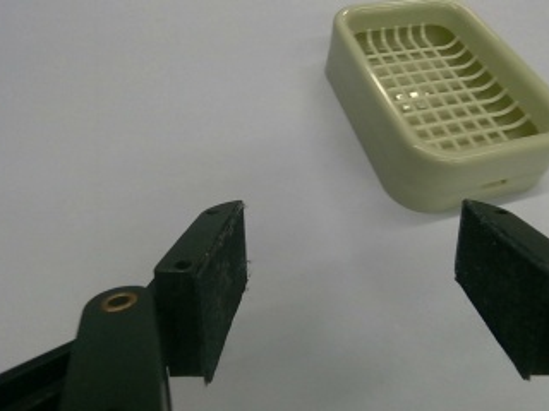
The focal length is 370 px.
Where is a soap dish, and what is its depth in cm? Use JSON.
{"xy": [462, 122], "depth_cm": 18.0}
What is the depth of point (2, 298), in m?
0.133
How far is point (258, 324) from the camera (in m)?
0.134
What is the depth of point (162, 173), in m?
0.170
